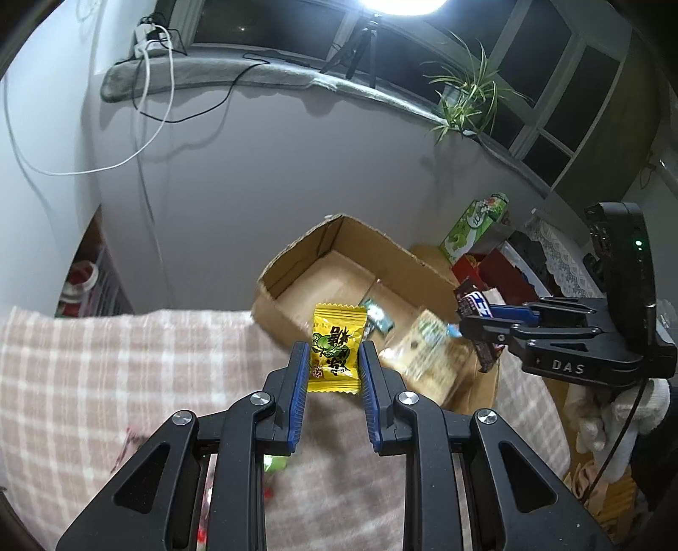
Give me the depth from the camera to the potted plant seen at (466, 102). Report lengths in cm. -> 44.1 cm
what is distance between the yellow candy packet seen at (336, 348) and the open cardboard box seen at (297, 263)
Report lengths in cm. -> 18.4 cm
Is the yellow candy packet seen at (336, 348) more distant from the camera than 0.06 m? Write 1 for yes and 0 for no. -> 1
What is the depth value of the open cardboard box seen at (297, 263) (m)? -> 0.289 m
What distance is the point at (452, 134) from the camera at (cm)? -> 56.1 cm
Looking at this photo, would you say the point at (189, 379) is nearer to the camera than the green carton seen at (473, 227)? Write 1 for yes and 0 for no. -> 1
